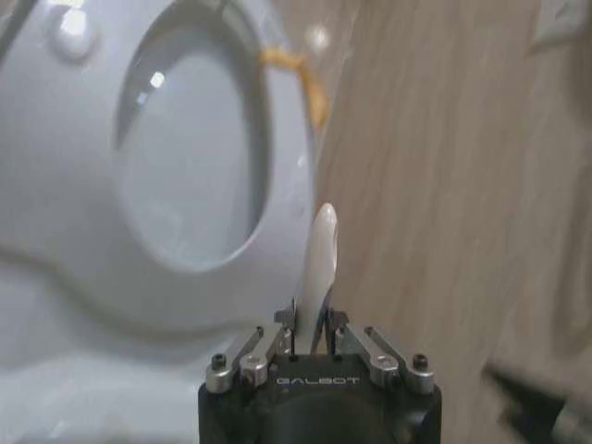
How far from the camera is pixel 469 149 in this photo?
2.031 ft

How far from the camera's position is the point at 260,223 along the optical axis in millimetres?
411

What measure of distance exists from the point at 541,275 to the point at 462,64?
40.4 centimetres

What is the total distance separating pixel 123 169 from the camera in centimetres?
37.1

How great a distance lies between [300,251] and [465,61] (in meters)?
0.557

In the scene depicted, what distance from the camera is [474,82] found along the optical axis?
65.1cm

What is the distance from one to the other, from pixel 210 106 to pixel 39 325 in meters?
0.294

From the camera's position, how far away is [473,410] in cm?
49.0

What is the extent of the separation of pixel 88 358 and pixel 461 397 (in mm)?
558

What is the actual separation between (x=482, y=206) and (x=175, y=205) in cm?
54.9

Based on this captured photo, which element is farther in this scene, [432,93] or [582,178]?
[432,93]

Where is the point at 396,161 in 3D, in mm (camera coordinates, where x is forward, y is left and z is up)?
(751, -254, 123)

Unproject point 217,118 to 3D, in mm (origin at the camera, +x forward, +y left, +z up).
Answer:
(465, 122, 125)

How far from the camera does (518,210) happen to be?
0.522 meters

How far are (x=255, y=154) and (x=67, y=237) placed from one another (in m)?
0.272

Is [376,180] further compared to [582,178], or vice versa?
[376,180]

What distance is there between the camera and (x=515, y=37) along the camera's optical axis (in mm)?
609

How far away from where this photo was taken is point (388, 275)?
26.78 inches

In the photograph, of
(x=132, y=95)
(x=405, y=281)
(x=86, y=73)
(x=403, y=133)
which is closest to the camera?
(x=86, y=73)

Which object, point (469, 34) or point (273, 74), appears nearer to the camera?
point (273, 74)

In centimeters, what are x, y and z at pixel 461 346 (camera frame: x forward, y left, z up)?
(53.0, -29.7, -16.2)

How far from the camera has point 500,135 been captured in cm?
58.0

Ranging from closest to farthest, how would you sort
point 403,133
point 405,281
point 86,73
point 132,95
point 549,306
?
point 86,73 < point 132,95 < point 549,306 < point 405,281 < point 403,133
